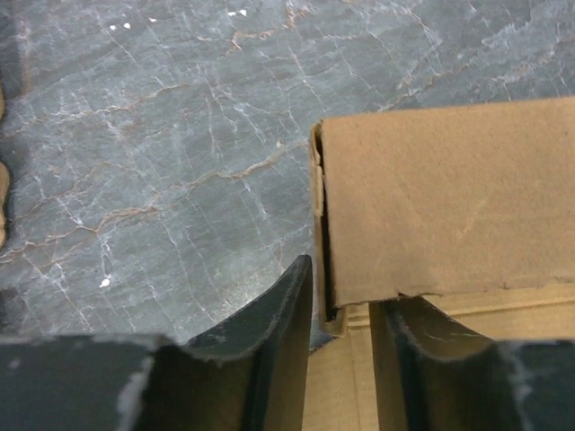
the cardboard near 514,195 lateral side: right
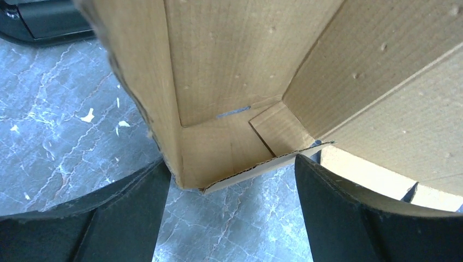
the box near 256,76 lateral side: right
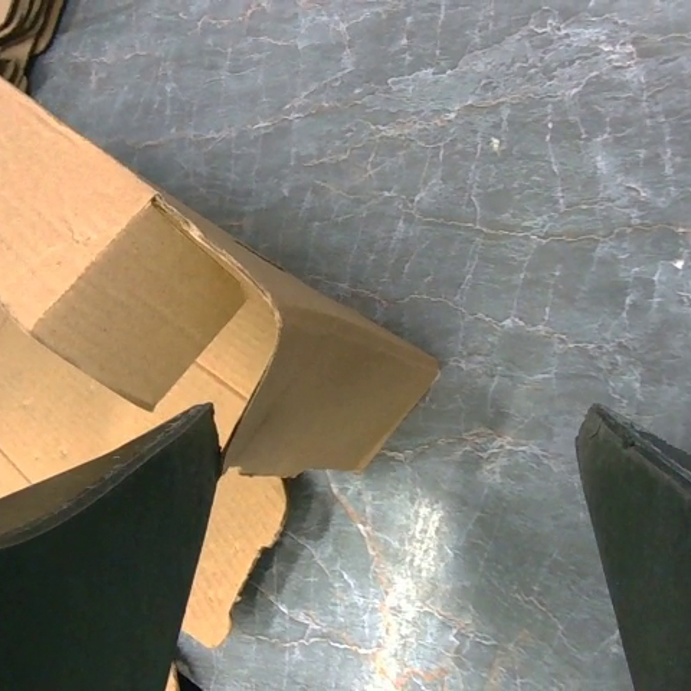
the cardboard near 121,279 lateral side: left
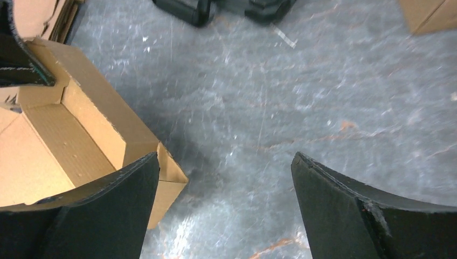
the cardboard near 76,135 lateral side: left
